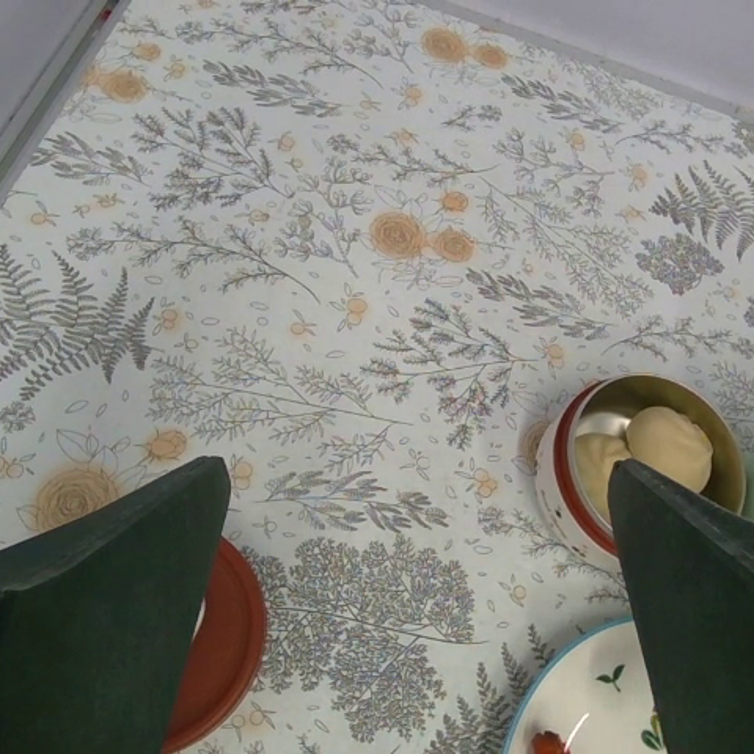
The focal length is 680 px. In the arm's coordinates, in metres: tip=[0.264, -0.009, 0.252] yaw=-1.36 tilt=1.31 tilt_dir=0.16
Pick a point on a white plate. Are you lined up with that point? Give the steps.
White plate: pixel (589, 684)
Spot straight below the gripper: (334, 605)
Error right in the image: about 0.142 m
Error up in the image: about -0.040 m
Image right, in the arm's axes = (cos(yaw), sin(yaw)) = (cos(-1.36), sin(-1.36)) = (0.209, -0.978)
Image up, in the arm's axes = (-sin(yaw), cos(yaw)) = (0.978, 0.209)
Move = error right * image right + error up * image up = 0.142 * (0.209, -0.978) + (-0.040) * (0.978, 0.209) = (-0.009, -0.147) m
Goal = tip + move = (0.264, -0.009) + (-0.009, -0.147) = (0.255, -0.156) m
Length of the move = sqrt((-0.009)^2 + (-0.147)^2) = 0.147 m
Lined up (within 0.02 m)? 0.147 >= 0.02, so no
